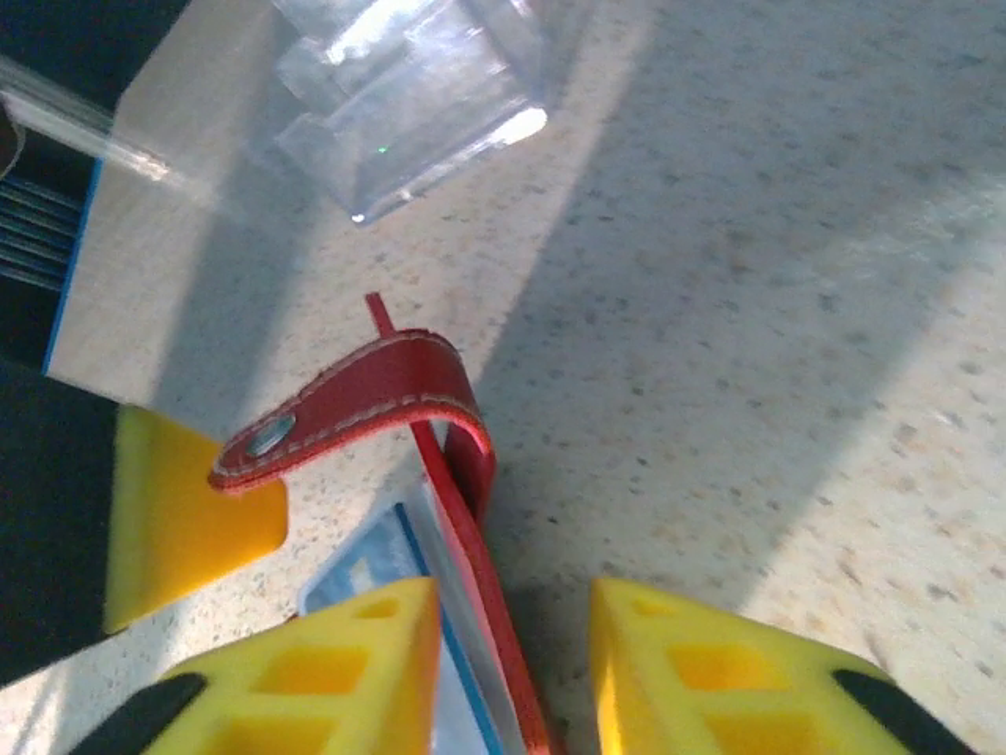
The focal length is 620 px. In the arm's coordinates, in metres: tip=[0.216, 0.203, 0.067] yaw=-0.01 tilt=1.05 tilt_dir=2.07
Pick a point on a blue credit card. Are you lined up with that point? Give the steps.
Blue credit card: pixel (382, 554)
Spot straight below the gripper: (688, 619)
Offset right in the image ≈ -0.089 m
Offset up in the image ≈ 0.021 m
Image right, in the arm's axes = (cos(yaw), sin(yaw)) = (cos(-0.01), sin(-0.01)) = (1.000, -0.010)
Image up, in the arm's axes = (-sin(yaw), cos(yaw)) = (0.010, 1.000)
Move = offset right × image right + offset up × image up = -0.089 × (1.000, -0.010) + 0.021 × (0.010, 1.000) = (-0.089, 0.022) m
New position = tip + move = (0.216, 0.203) + (-0.089, 0.022) = (0.127, 0.225) m
Distance to move = √((-0.089)² + 0.022²) = 0.092 m
Lined up (within 0.02 m)? 0.092 ≥ 0.02, so no
